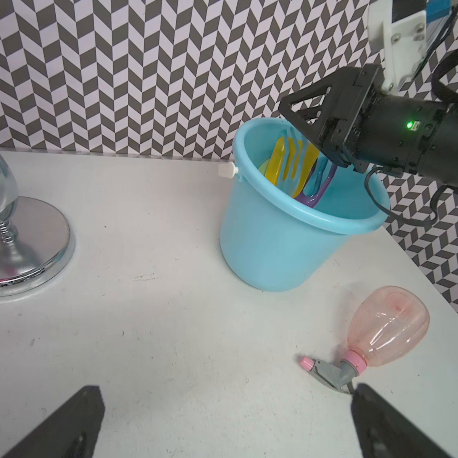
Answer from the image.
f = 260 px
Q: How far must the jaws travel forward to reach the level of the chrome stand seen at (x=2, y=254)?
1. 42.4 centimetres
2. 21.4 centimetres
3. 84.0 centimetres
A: 2.
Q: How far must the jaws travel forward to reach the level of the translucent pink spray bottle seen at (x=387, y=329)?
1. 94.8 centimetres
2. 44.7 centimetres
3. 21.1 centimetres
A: 3.
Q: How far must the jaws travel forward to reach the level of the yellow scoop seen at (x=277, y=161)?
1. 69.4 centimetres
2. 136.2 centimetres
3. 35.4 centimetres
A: 3.
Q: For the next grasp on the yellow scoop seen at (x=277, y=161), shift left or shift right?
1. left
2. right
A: 2.
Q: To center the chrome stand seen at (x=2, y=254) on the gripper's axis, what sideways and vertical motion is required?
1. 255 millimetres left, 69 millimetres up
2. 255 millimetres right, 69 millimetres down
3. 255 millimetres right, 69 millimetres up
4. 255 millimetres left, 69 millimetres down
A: 4.
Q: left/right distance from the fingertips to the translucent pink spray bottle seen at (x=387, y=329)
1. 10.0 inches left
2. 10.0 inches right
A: 2.
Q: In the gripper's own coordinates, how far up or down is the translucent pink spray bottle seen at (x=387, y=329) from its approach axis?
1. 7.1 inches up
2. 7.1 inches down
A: 2.
